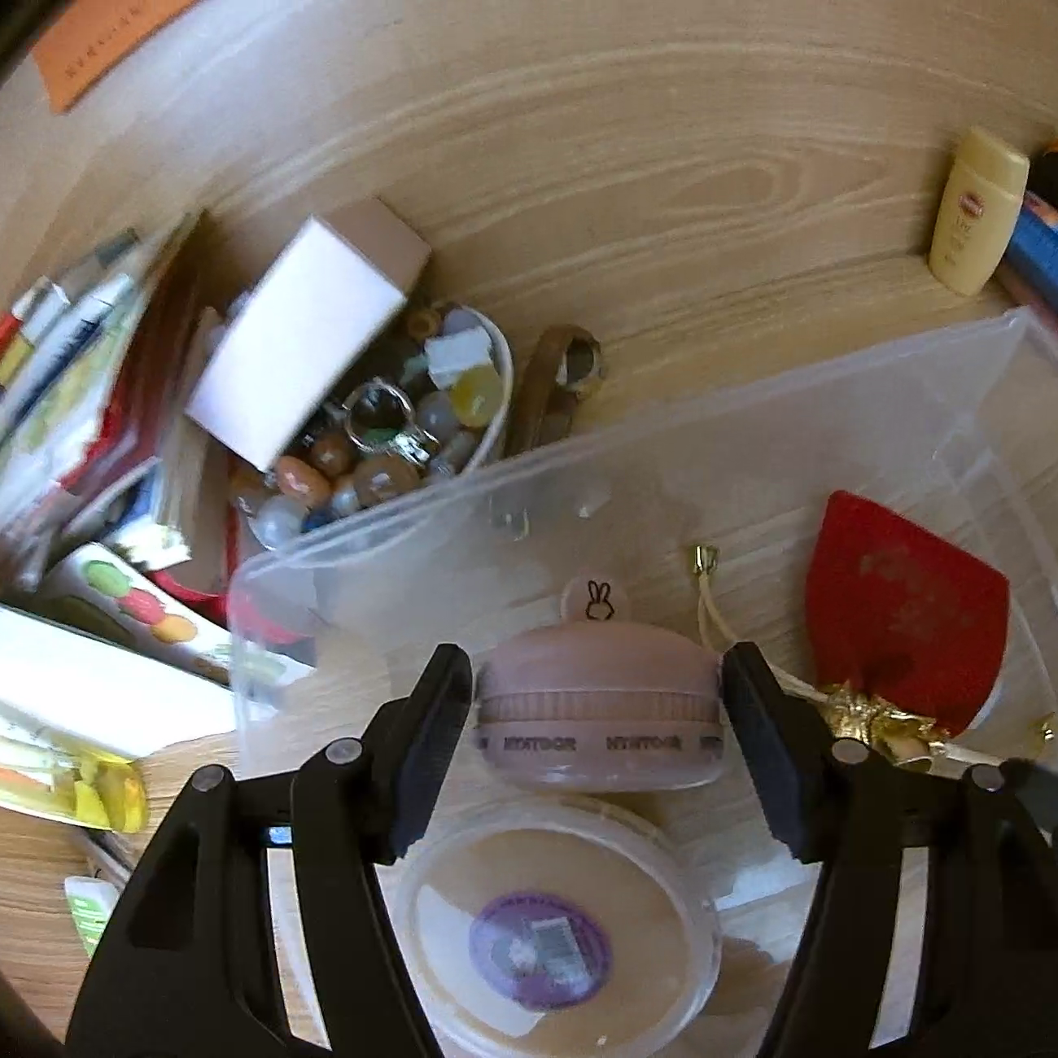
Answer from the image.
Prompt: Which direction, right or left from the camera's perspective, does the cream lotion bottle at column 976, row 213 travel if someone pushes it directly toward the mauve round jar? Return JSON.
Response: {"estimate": "left"}

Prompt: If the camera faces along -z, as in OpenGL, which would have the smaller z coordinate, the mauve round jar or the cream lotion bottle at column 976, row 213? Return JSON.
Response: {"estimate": "the cream lotion bottle"}

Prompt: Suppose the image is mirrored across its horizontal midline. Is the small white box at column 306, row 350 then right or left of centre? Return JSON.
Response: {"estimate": "left"}

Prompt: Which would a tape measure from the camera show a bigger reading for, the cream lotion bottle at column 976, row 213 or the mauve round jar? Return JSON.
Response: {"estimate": "the cream lotion bottle"}

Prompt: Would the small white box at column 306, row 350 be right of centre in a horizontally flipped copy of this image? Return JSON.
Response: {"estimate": "yes"}

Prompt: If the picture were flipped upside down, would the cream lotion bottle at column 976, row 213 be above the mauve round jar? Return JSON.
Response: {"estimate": "no"}

